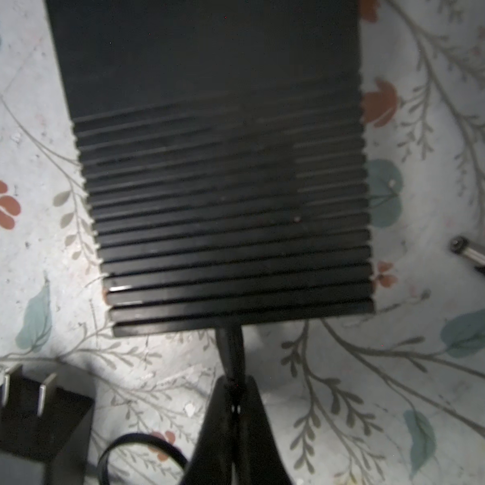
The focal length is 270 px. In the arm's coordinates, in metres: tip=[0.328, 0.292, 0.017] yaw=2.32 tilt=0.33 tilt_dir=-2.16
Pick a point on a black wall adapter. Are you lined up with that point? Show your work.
Black wall adapter: pixel (17, 433)
Where the gripper would land: (235, 380)
Gap right in the image ≈ -0.068 m
Gap up in the image ≈ -0.007 m
Image right, in the arm's axes = (cos(yaw), sin(yaw)) = (cos(2.32), sin(2.32)) = (-0.681, 0.732)
Image up, in the arm's axes = (-sin(yaw), cos(yaw)) = (-0.732, -0.681)
Move = gap right × image right + gap up × image up = -0.068 × (-0.681, 0.732) + (-0.007) × (-0.732, -0.681) = (0.051, -0.045) m
Target = tip + move = (0.328, 0.292) + (0.051, -0.045) = (0.379, 0.247) m
Distance to move = √(0.051² + (-0.045)²) = 0.068 m
Lined up (within 0.02 m)? 0.068 ≥ 0.02, so no
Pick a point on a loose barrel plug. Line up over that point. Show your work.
Loose barrel plug: pixel (484, 260)
Where the gripper would land: (235, 380)
Gap right in the image ≈ 0.075 m
Gap up in the image ≈ 0.047 m
Image right, in the arm's axes = (cos(yaw), sin(yaw)) = (cos(2.32), sin(2.32)) = (-0.681, 0.732)
Image up, in the arm's axes = (-sin(yaw), cos(yaw)) = (-0.732, -0.681)
Move = gap right × image right + gap up × image up = 0.075 × (-0.681, 0.732) + 0.047 × (-0.732, -0.681) = (-0.085, 0.023) m
Target = tip + move = (0.328, 0.292) + (-0.085, 0.023) = (0.243, 0.315) m
Distance to move = √((-0.085)² + 0.023²) = 0.088 m
Lined up before moving (within 0.02 m)? 0.088 ≥ 0.02, so no
